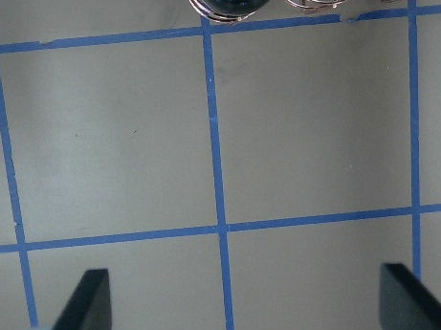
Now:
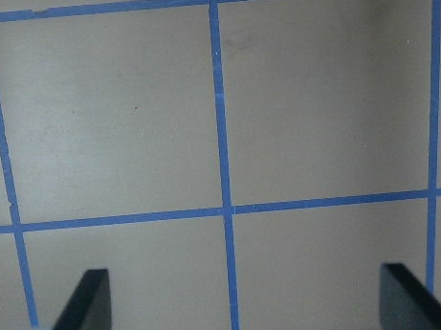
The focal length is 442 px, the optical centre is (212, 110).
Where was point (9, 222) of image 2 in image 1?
[14, 241]
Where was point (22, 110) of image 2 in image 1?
[28, 134]
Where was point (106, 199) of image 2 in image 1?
[107, 218]
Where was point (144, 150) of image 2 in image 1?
[143, 171]
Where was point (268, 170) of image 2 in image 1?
[260, 189]
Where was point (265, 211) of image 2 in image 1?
[258, 229]
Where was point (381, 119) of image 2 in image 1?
[365, 140]
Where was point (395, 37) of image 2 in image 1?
[376, 64]
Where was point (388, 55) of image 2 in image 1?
[370, 80]
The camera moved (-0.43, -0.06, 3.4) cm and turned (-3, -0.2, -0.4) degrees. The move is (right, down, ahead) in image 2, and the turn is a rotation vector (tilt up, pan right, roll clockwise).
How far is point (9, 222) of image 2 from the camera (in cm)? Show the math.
In image 1: (14, 241)
Lens distortion: small
With the camera's turn undone = (14, 241) rotated by (3, 0.2, 0.4) degrees = (18, 215)
Disparity in x = 18 - 9 = 9 px, too small to triangulate
Estimated depth ≈ 51.2 cm
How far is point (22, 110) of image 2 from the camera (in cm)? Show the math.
In image 1: (28, 134)
Lens distortion: small
With the camera's turn undone = (28, 134) rotated by (3, 0.2, 0.4) degrees = (30, 110)
Disparity in x = 30 - 22 = 8 px, too small to triangulate
Estimated depth ≈ 48.6 cm
